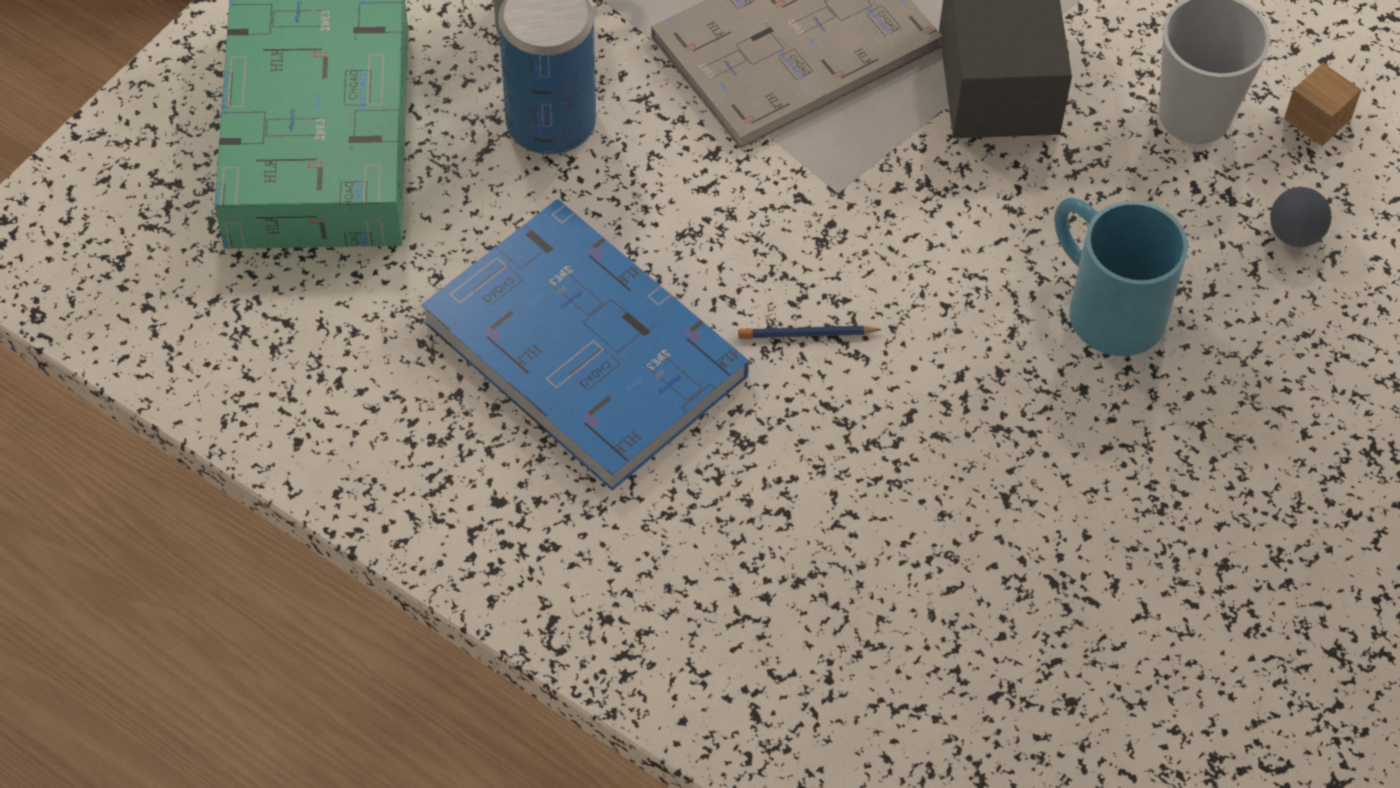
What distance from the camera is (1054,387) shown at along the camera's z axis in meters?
1.949

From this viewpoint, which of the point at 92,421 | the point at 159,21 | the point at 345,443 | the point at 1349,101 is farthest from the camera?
the point at 159,21

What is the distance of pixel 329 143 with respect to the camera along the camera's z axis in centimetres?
198.4

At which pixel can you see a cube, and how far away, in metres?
[1322, 104], 2.038 metres

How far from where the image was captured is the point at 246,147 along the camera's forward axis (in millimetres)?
1981

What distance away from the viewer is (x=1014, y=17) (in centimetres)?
203.2

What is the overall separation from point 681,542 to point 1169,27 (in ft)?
1.690

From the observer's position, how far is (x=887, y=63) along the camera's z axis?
2.079 meters

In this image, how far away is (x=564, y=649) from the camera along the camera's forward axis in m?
1.836

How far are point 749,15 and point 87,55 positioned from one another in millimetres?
1339

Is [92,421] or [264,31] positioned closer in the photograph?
[264,31]

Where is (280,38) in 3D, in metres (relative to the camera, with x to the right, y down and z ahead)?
(-0.301, -0.255, 2.033)

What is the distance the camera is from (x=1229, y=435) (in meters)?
1.931

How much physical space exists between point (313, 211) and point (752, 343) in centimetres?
31.7

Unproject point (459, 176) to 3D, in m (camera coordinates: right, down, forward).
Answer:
(-0.173, -0.156, 2.036)

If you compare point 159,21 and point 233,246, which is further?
point 159,21

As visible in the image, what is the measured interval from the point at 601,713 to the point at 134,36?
1.653m

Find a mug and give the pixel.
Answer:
(1128,253)

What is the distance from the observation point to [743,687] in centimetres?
182.4
